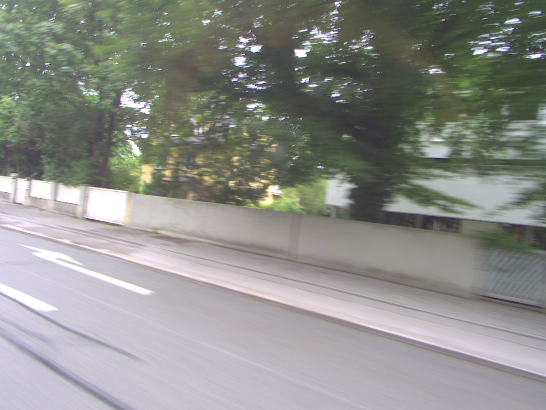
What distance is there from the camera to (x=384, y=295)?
7.45m

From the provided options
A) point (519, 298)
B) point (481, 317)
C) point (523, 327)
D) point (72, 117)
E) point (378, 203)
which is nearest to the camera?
point (523, 327)

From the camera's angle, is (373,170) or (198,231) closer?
(373,170)

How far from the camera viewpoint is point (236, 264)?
8.87 metres

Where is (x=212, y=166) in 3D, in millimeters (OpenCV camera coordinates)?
(-2684, -1623, 14832)

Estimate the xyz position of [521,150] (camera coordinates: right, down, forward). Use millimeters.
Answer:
(4225, -886, 5995)

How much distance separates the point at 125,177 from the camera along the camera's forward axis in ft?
66.1

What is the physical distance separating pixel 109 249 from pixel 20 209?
34.9 feet

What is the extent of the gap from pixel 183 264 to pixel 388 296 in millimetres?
4870

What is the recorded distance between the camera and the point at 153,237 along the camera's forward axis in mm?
11970

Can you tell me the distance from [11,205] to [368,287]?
18940 mm

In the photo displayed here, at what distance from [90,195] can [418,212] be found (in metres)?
17.0

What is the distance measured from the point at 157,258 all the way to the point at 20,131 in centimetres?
1604

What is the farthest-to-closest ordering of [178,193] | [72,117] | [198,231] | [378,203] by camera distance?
[72,117], [178,193], [198,231], [378,203]

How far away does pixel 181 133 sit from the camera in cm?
1668

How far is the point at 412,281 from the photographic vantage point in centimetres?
886

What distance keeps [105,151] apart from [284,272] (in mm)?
12509

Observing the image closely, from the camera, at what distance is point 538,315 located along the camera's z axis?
24.3 feet

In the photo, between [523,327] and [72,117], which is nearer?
[523,327]

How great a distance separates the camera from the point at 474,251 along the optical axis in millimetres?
8292

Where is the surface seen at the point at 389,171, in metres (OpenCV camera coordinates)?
(3.17, -0.88, 9.40)

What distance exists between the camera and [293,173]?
10.8 meters

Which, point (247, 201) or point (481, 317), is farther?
point (247, 201)
